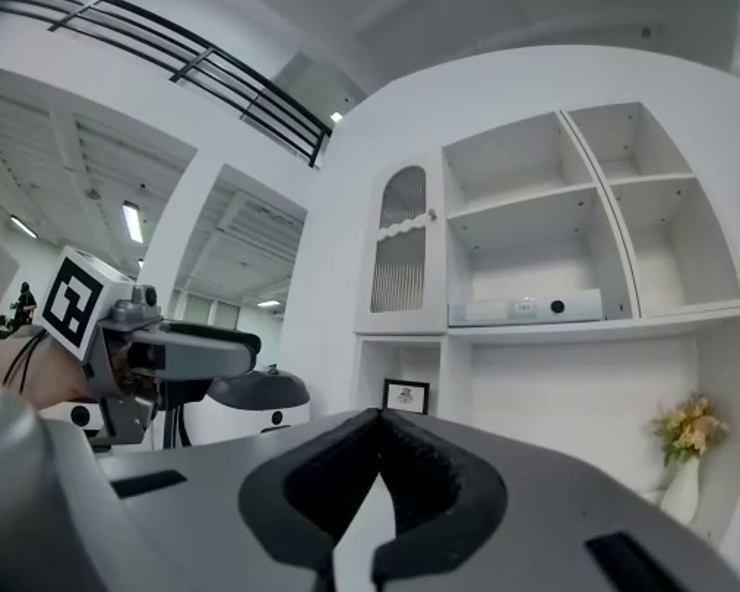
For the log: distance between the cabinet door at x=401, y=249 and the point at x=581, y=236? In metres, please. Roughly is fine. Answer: Straight line: 0.56 m.
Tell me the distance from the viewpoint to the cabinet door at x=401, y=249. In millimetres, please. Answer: Its depth is about 637 mm.
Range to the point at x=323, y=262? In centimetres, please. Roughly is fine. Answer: 140 cm, roughly.
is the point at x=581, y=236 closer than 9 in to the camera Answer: No.
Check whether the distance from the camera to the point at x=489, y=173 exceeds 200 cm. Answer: No.
